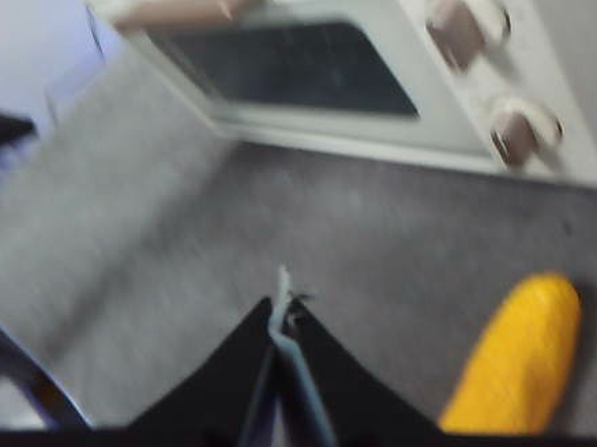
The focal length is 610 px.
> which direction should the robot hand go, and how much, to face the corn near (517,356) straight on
Right by 111 millimeters; down by 105 millimeters.
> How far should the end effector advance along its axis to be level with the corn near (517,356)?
128 millimeters.
